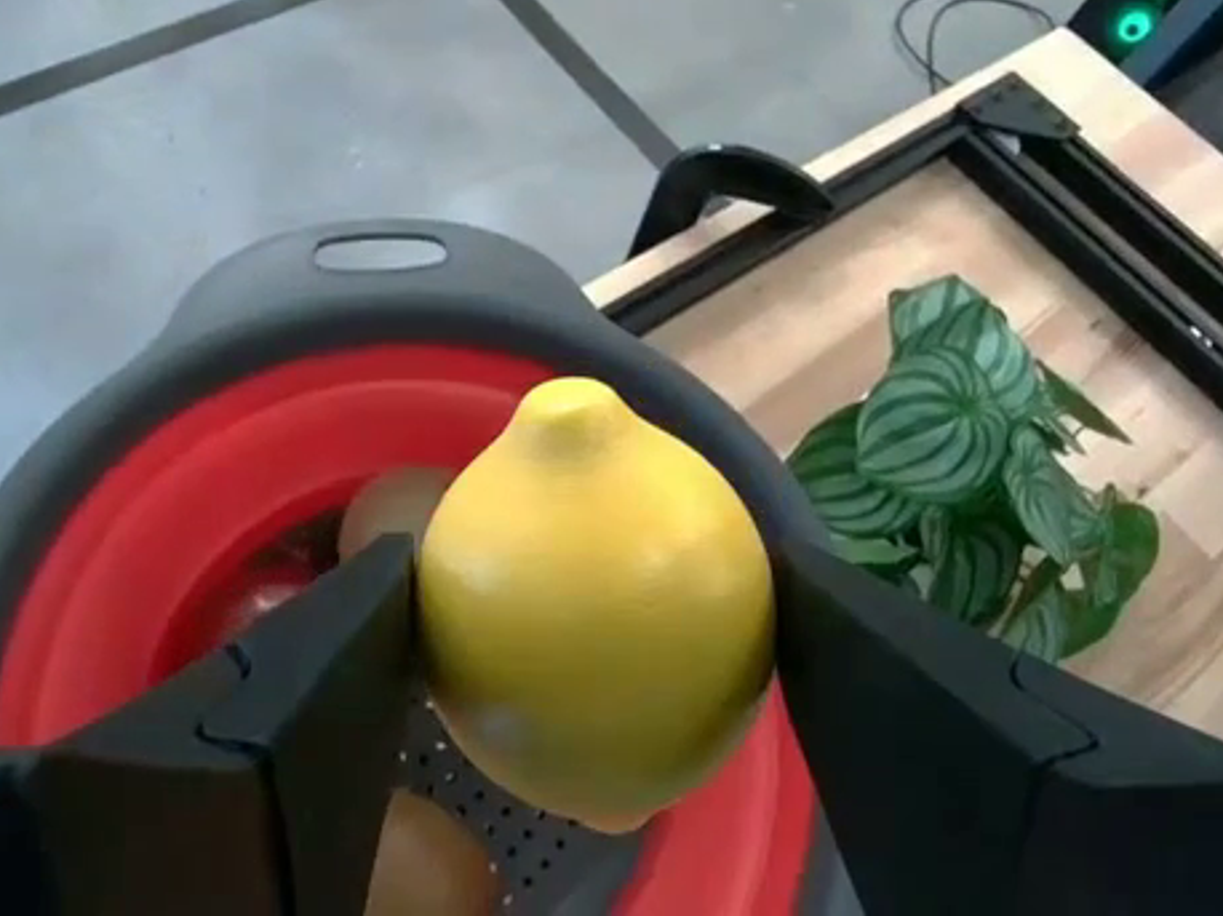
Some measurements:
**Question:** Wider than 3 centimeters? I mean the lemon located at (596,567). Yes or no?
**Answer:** yes

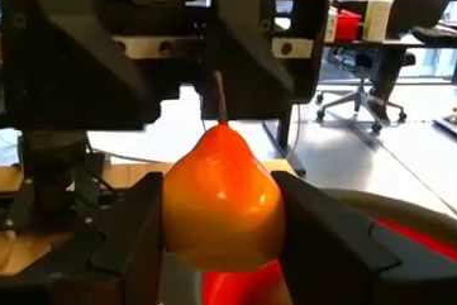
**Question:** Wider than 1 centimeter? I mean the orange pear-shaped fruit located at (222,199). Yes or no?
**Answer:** yes

